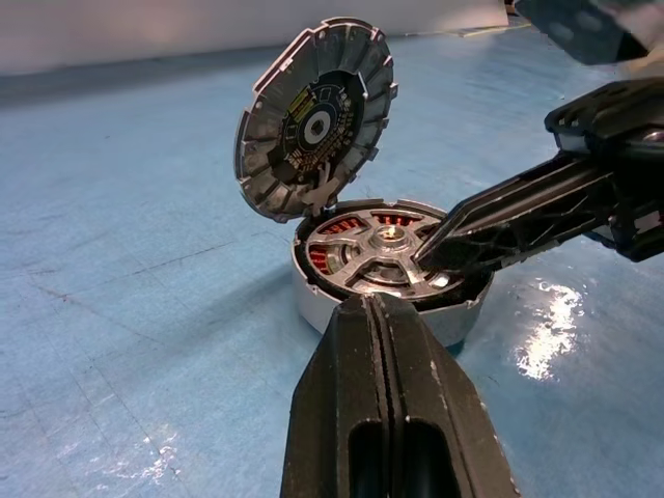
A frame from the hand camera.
Depth estimate for pixel (x=411, y=377), please.
A) 26 millimetres B) 68 millimetres C) 42 millimetres D) 110 millimetres
B
Measure the straight-line distance from pixel (x=577, y=125) to pixel (x=372, y=413).
A) 85 millimetres B) 255 millimetres C) 440 millimetres D) 147 millimetres
D
between pixel (x=577, y=140) and pixel (x=223, y=306) which is further from camera
A) pixel (x=577, y=140) B) pixel (x=223, y=306)
B
Say the depth of pixel (x=111, y=195).
A) 511 millimetres B) 285 millimetres C) 914 millimetres
B
Estimate how far from the lens pixel (x=183, y=217) is.
A) 267 millimetres B) 413 millimetres C) 172 millimetres
A
Which is more close to camera, pixel (x=372, y=413) or pixel (x=577, y=125)?
A) pixel (x=577, y=125) B) pixel (x=372, y=413)
B
Now find how far pixel (x=111, y=195) is from pixel (x=183, y=217).
A) 65 millimetres B) 98 millimetres
A
